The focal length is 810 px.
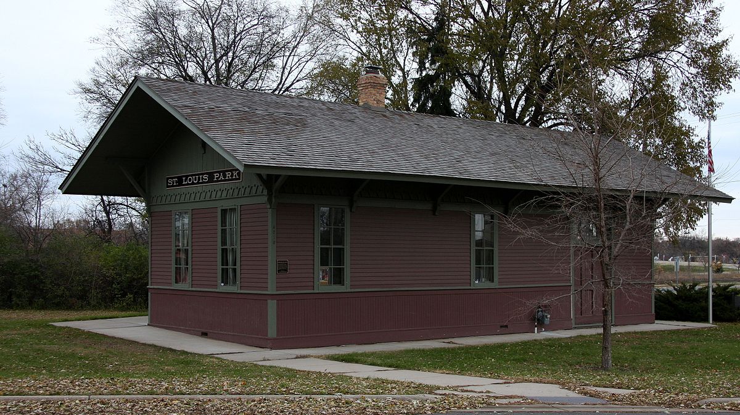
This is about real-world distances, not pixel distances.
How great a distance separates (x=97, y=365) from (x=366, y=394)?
5.39 meters

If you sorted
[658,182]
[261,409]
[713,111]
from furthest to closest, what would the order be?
[713,111] > [658,182] > [261,409]

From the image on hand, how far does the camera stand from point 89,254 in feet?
89.1

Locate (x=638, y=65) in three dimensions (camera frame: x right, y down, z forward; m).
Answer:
(11.83, -6.25, 35.72)

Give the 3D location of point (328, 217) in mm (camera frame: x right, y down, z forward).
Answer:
(-834, 213, 16484)

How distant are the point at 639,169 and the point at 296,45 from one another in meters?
23.1

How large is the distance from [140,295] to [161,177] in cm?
908

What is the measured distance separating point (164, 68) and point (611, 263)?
96.6ft

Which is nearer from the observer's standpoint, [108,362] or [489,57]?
[108,362]

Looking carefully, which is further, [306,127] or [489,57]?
[489,57]

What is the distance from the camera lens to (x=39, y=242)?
28.4 m

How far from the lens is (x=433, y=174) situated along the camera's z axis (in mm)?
16203

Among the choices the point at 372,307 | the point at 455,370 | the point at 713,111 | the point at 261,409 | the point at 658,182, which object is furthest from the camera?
the point at 713,111

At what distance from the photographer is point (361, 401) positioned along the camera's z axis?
9.51 metres

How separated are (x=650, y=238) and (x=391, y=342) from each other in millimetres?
5646

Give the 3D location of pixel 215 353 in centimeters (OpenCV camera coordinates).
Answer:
(-283, 268, 1484)

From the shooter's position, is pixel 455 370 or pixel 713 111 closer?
pixel 455 370

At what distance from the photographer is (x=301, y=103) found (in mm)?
19672

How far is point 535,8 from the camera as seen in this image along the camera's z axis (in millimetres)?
36250

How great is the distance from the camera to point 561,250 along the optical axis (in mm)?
20672

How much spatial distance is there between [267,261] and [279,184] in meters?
1.53

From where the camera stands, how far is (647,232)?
46.0 ft

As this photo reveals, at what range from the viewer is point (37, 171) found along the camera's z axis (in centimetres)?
3659
